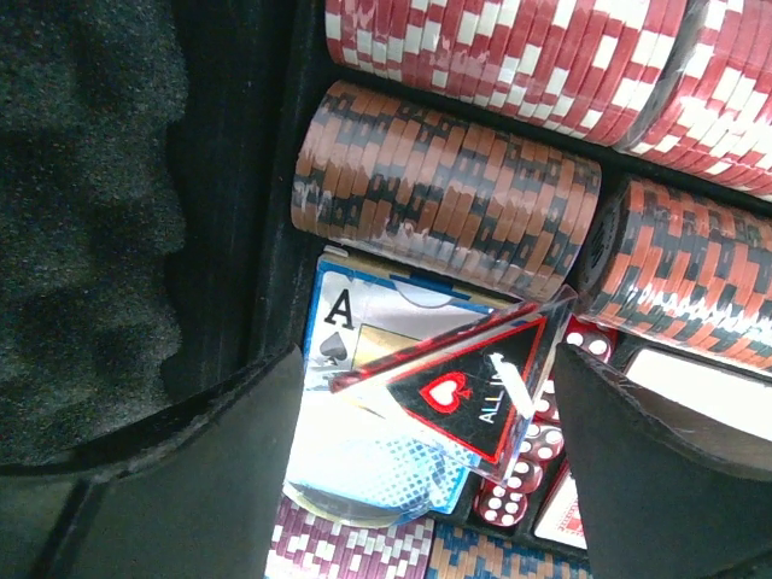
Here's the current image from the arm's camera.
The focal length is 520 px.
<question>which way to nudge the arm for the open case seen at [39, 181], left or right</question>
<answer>To bring the tool in line with the open case seen at [39, 181], nudge it left.</answer>
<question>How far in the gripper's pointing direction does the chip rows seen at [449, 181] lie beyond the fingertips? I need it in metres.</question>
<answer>The gripper's remaining advance to be level with the chip rows seen at [449, 181] is 0.012 m.</answer>
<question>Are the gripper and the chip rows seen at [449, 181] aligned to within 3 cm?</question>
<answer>No</answer>
